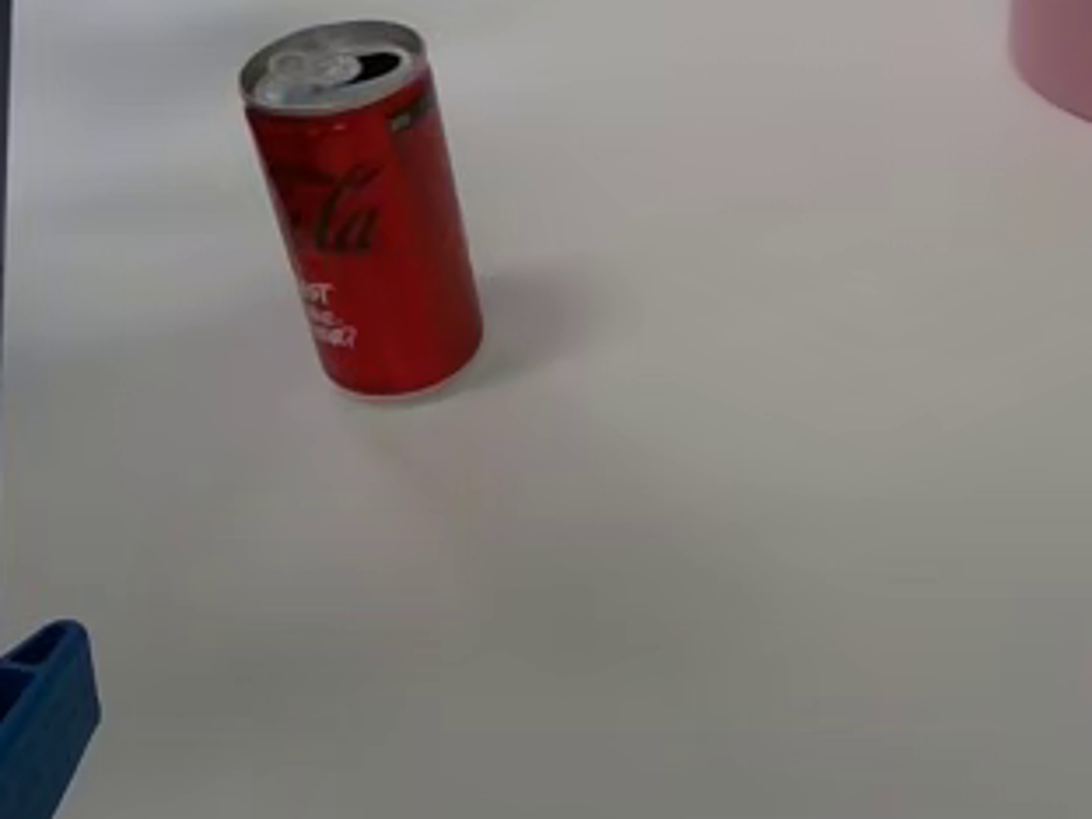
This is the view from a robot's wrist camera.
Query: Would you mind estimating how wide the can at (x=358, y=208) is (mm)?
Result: Approximately 50 millimetres.
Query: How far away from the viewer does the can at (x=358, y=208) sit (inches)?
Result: Approximately 15 inches.
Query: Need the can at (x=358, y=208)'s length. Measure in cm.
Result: Approximately 11 centimetres.
